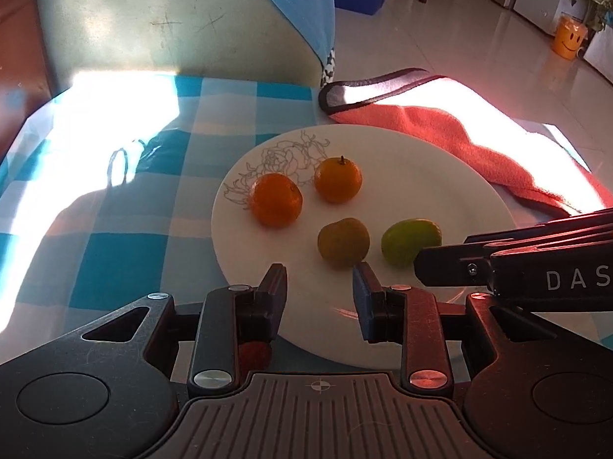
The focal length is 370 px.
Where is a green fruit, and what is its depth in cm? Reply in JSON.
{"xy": [410, 241], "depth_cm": 20.3}
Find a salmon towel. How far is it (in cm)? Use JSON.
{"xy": [445, 129], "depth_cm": 32.1}
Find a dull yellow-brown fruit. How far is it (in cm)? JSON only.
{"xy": [343, 243], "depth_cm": 20.0}
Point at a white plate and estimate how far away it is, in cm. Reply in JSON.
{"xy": [445, 183], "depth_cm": 27.0}
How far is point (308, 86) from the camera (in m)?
0.385
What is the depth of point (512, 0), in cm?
247.4
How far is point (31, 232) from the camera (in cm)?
19.7
